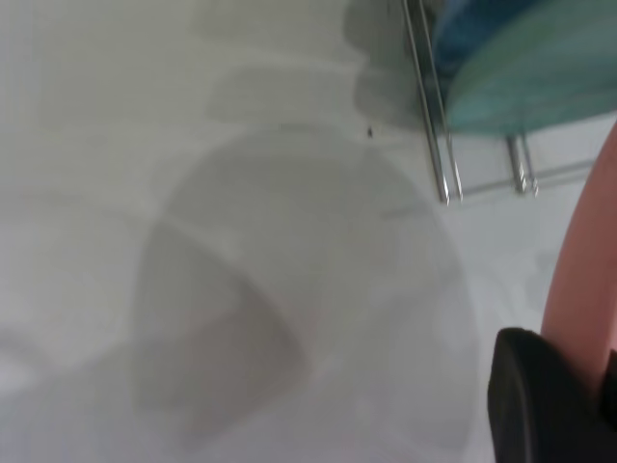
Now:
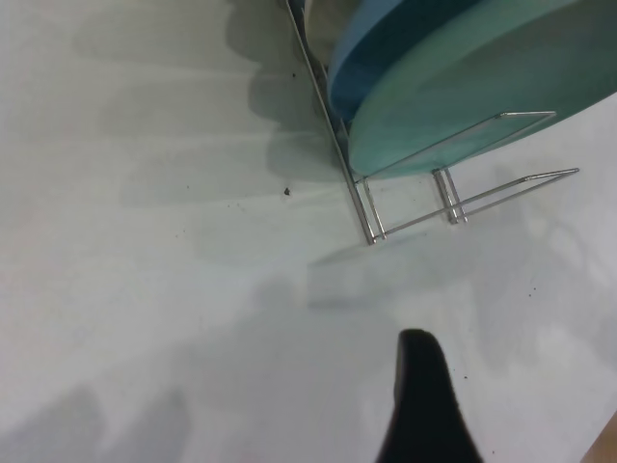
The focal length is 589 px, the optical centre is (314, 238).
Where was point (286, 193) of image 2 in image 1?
[369, 134]
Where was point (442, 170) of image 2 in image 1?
[518, 138]
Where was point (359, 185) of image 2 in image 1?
[441, 139]
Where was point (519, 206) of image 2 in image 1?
[582, 188]
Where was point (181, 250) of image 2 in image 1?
[263, 177]
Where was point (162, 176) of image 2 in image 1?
[252, 94]
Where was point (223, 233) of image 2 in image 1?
[305, 166]
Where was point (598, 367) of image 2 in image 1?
out of view
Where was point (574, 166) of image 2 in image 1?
out of view
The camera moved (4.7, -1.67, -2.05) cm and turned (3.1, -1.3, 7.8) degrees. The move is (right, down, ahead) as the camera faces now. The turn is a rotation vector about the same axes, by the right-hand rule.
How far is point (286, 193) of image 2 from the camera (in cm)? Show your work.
Same point in image 1: (369, 134)
Lens distortion: small
With the camera's turn undone = (369, 134) rotated by (-3.1, 1.3, -7.8) degrees = (370, 159)
Disparity in x = 370 - 286 = 84 px
Pixels from centre = 370 - 314 = 56 px
Depth = (focal length · move right - pixels from centre · move ahead) / disparity = (589 · 4.7 - 56 · (-2.05)) / 84 = (2768.3 - (-114.8)) / 84 = 2883.1 / 84 = 34.3 cm
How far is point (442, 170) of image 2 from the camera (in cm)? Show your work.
Same point in image 1: (518, 138)
Lens distortion: small
With the camera's turn undone = (518, 138) rotated by (-3.1, 1.3, -7.8) degrees = (518, 142)
Disparity in x = 518 - 442 = 76 px
Pixels from centre = 518 - 314 = 204 px
Depth = (focal length · move right - pixels from centre · move ahead) / disparity = (589 · 4.7 - 204 · (-2.05)) / 76 = (2768.3 - (-418.2)) / 76 = 3186.5 / 76 = 41.9 cm
